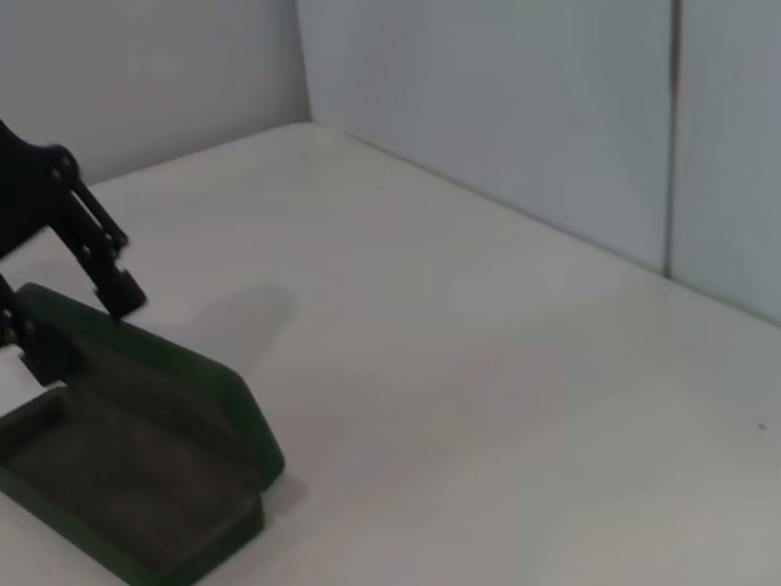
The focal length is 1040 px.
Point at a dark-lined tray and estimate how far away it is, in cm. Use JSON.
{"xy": [122, 483], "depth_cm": 49.1}
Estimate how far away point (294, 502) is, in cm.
47.6
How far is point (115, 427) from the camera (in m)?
0.532
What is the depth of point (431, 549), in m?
0.437
